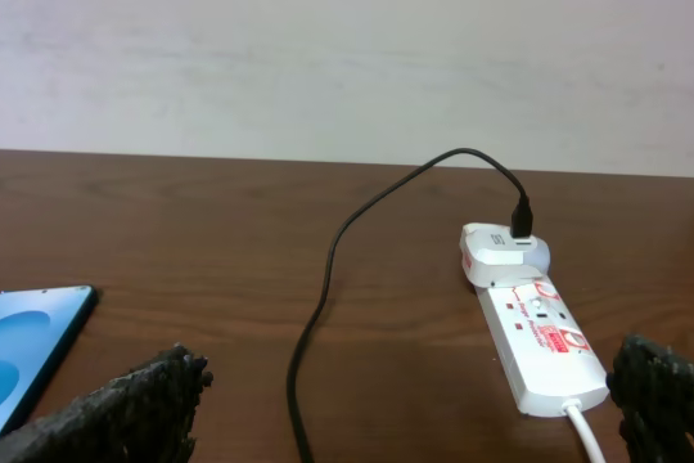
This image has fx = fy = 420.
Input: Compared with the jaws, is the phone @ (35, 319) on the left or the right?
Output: left
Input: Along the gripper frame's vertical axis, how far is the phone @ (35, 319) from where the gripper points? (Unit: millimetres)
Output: down: 119 millimetres
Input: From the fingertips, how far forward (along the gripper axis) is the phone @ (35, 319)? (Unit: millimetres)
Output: 180 millimetres
